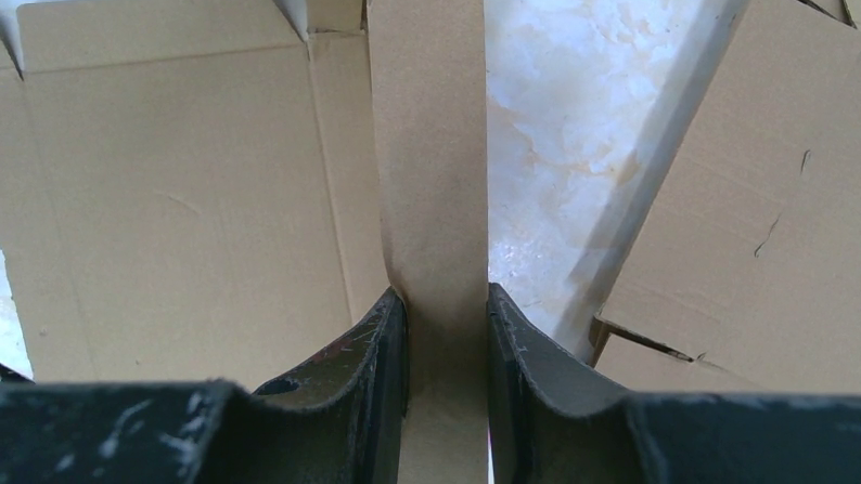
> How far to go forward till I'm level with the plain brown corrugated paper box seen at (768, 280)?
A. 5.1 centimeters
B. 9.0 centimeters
A.
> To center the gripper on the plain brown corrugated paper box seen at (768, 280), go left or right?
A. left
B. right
B.
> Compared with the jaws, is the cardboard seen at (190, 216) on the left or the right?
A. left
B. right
A.
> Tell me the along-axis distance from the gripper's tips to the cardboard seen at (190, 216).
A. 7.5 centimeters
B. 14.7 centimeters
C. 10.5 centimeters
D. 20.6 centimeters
A.
